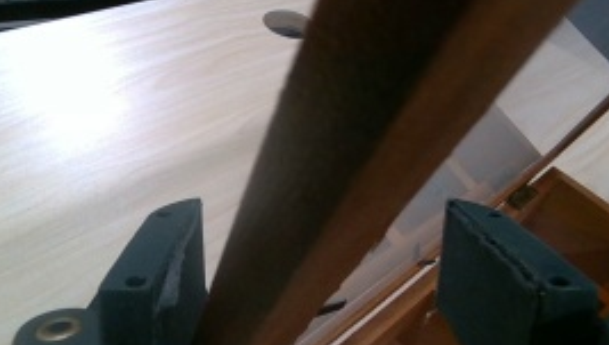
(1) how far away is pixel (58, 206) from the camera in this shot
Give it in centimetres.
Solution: 26.2
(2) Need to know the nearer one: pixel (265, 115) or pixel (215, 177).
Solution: pixel (215, 177)
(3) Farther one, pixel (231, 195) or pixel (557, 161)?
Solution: pixel (557, 161)
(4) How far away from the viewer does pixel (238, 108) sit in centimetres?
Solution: 35.6
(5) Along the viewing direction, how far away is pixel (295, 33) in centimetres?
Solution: 45.1
